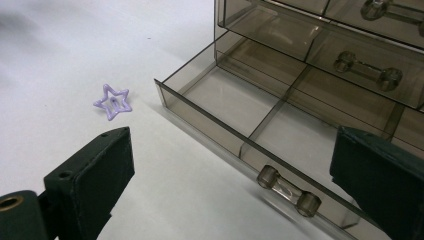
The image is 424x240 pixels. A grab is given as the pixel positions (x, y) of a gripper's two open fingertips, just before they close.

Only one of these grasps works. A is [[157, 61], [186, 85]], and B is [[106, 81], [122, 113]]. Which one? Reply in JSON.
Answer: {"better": "B", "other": "misses"}

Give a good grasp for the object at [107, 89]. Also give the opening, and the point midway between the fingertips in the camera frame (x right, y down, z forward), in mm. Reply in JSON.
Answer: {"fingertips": [[99, 119], [118, 83]], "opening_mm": 41, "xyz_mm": [-86, -16, 183]}

